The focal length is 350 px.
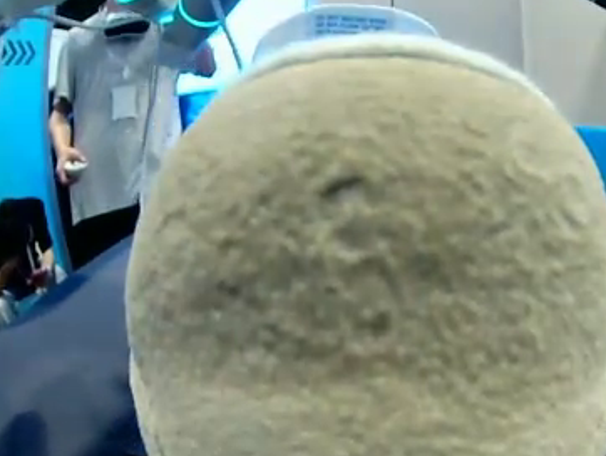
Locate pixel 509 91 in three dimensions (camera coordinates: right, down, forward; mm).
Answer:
(30, -23, 45)

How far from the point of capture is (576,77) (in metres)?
1.396

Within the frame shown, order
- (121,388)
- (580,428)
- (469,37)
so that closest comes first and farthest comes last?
1. (580,428)
2. (121,388)
3. (469,37)

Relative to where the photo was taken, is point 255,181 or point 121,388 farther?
point 121,388

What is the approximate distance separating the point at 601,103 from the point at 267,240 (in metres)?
2.313

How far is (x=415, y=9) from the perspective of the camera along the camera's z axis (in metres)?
1.579

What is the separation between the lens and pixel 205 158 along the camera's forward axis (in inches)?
2.01

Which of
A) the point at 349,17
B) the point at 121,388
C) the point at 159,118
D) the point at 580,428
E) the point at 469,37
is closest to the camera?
the point at 580,428

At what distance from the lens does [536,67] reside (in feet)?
4.579

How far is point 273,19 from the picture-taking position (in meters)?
1.679

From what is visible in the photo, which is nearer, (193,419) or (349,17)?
(193,419)

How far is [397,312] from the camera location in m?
0.042

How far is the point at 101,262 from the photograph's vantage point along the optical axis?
44.2 centimetres

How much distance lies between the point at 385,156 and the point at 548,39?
6.766ft

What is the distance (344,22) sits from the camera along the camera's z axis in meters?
0.120

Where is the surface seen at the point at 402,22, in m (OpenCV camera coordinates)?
(0.033, -0.081, 0.117)

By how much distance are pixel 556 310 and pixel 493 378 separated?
1.4cm

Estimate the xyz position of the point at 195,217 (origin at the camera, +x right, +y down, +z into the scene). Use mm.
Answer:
(-16, -2, 50)

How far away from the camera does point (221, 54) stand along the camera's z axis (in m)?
1.659

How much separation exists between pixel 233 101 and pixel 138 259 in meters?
0.030

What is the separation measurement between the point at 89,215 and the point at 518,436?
105.7cm

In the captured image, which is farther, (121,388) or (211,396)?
(121,388)

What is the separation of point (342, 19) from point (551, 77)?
192.9 centimetres
